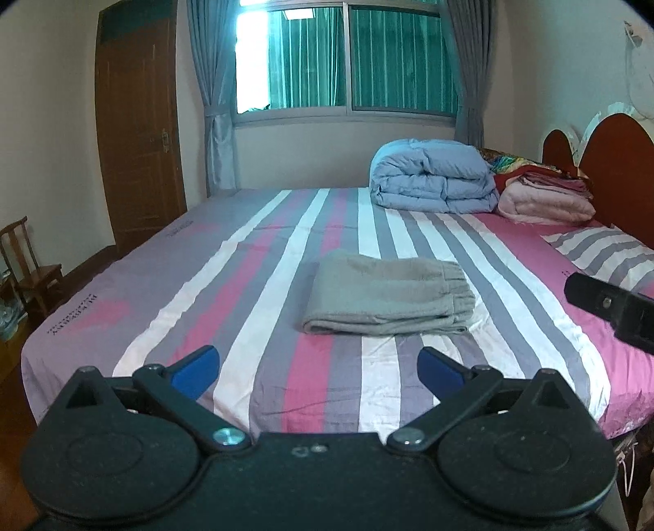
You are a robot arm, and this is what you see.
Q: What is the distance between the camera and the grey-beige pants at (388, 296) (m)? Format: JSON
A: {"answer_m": 0.53}
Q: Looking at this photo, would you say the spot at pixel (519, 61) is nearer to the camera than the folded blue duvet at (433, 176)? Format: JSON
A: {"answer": false}
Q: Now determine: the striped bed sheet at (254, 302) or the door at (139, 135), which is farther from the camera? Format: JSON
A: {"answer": "door"}
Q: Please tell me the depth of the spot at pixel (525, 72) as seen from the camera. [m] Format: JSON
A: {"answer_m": 1.31}
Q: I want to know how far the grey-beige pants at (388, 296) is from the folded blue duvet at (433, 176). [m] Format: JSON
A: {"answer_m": 0.84}
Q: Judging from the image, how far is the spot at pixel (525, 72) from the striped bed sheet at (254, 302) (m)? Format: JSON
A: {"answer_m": 2.21}
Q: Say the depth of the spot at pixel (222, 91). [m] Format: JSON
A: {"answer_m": 1.58}
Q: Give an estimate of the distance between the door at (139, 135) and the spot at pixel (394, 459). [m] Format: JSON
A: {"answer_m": 2.38}
